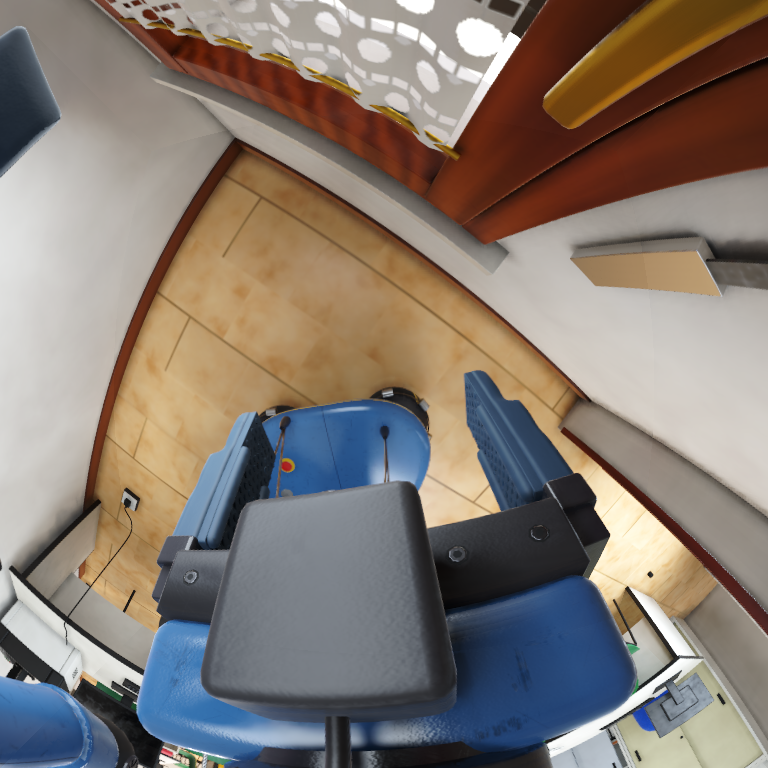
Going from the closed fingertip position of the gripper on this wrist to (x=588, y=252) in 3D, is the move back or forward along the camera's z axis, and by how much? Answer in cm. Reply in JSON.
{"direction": "forward", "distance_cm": 14.7}

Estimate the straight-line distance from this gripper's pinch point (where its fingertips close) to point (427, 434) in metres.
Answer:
0.85

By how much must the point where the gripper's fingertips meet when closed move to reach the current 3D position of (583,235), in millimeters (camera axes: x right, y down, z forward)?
(219, -172, 139)

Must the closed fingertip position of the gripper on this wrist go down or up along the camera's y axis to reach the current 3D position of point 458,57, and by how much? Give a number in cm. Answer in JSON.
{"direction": "up", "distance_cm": 19.2}

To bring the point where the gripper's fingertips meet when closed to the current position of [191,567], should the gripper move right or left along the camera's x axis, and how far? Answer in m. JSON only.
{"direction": "left", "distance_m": 0.037}

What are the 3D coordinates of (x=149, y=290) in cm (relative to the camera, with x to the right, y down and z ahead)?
(-85.5, -34.1, 102.2)

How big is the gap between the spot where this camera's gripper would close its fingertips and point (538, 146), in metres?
0.21

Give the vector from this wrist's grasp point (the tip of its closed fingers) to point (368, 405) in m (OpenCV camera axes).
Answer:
(-0.033, 0.043, 0.786)

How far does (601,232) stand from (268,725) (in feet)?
1.26

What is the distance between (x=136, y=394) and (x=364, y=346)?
986mm

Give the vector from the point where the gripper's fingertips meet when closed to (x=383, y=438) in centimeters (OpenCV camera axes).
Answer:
(0.8, 13.2, 76.9)

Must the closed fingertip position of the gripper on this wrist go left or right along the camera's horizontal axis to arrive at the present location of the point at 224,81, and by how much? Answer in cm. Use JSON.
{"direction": "left", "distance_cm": 23.1}

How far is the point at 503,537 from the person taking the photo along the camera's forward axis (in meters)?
0.06

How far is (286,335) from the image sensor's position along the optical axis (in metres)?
1.15

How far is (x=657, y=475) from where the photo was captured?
73.0 centimetres

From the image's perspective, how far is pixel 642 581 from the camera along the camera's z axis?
5.398 feet

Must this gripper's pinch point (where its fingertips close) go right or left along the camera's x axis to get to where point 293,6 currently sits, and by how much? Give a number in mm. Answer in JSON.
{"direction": "left", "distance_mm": 51}

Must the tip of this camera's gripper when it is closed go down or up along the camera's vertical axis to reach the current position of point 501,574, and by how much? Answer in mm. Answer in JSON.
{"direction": "down", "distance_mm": 20}

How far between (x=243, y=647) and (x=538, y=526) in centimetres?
5.9

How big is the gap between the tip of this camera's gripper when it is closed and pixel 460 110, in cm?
21.2
